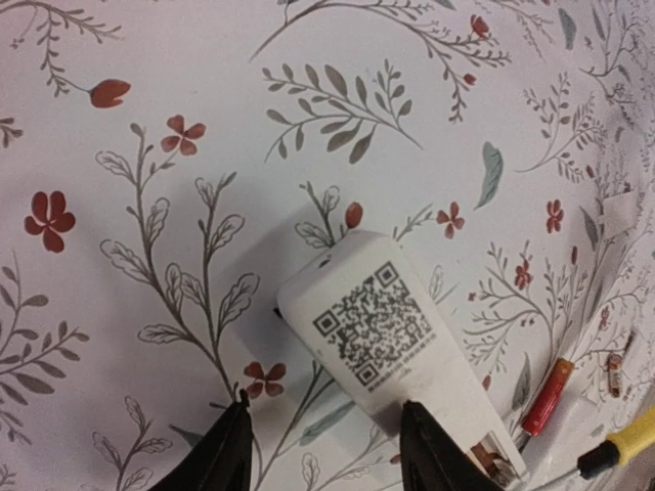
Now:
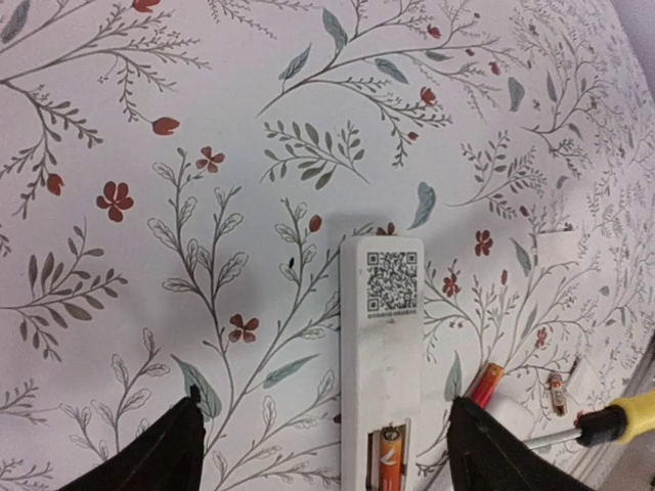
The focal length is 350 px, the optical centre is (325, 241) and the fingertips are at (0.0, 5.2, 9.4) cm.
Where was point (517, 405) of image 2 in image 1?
[578, 397]
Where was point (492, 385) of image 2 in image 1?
[564, 384]
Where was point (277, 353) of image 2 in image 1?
[315, 402]
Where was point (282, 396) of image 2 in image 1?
[326, 449]
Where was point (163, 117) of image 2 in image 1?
[105, 80]
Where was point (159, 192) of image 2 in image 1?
[111, 198]
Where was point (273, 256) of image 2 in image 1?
[297, 271]
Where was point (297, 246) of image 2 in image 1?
[330, 251]
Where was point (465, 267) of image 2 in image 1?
[537, 249]
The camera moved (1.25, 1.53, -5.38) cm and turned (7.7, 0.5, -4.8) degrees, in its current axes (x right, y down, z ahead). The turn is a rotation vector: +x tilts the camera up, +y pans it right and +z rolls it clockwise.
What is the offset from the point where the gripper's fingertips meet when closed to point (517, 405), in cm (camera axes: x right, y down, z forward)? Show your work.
Match in image 1: (578, 397)
Lens distortion: too large to triangulate
Estimated depth ≈ 18.4 cm
Right of the camera ≈ 12.3 cm
Down from the camera ≈ 10.5 cm
Offset = (right, down, depth) - fingertips = (12.3, 10.5, 18.4) - (0.0, 5.2, 9.4) = (12.3, 5.3, 9.0) cm
Between the fingers? no
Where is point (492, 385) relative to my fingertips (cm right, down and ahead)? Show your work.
Match in image 1: (564, 384)
Lens distortion: too large to triangulate
Estimated depth ≈ 18.5 cm
Right of the camera ≈ 10.3 cm
Down from the camera ≈ 8.8 cm
Offset = (right, down, depth) - fingertips = (10.3, 8.8, 18.5) - (0.0, 5.2, 9.4) = (10.3, 3.6, 9.1) cm
Between the fingers? no
